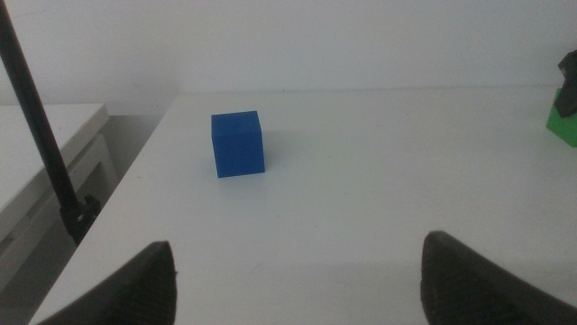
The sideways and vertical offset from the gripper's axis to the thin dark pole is 27.4 cm left and 3.1 cm up.
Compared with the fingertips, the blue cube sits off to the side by 5.6 cm left.
